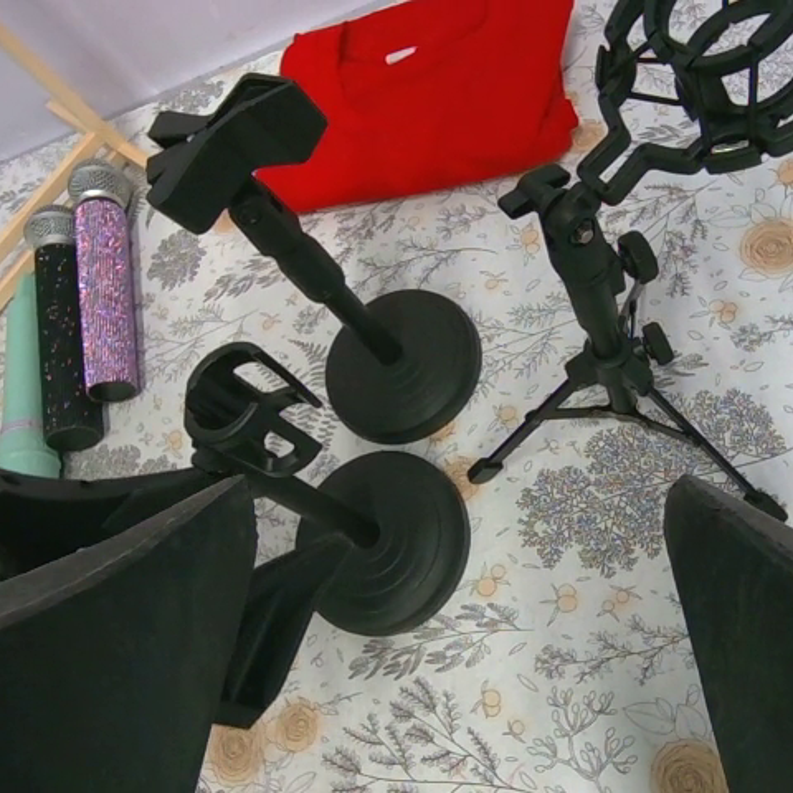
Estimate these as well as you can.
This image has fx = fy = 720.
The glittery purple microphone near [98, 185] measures 4.0 cm across.
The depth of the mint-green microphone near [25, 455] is 52.4 cm.
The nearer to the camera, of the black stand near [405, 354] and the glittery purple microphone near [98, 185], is the black stand.
